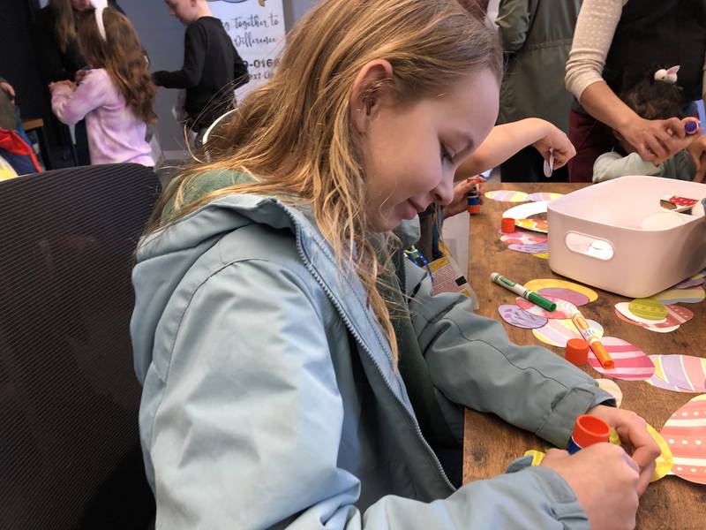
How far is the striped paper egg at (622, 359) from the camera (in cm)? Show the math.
Endpoints: (591, 353), (645, 380)
Actual size ≈ 7.8 cm
Size in the image = √((645 − 591)² + (380 − 353)²) = 60 px
Focal length ≈ 520 px
Depth = focal length × actual size / size in the image = 520 × 7.8 / 60 = 67.6 cm
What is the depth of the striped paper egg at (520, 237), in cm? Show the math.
Endpoints: (499, 237), (547, 236)
Actual size ≈ 9.9 cm
Size in the image = √((547 − 499)² + (237 − 236)²) = 48 px
Depth = focal length × actual size / size in the image = 520 × 9.9 / 48 = 107.2 cm
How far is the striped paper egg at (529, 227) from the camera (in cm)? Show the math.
Endpoints: (515, 223), (547, 227)
Actual size ≈ 7.2 cm
Size in the image = √((547 − 515)² + (227 − 223)²) = 32 px
Depth = focal length × actual size / size in the image = 520 × 7.2 / 32 = 117.0 cm
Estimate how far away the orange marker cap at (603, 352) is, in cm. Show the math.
Endpoints: (592, 340), (611, 368)
Actual size ≈ 4.4 cm
Size in the image = √((611 − 592)² + (368 − 340)²) = 34 px
Depth = focal length × actual size / size in the image = 520 × 4.4 / 34 = 67.3 cm
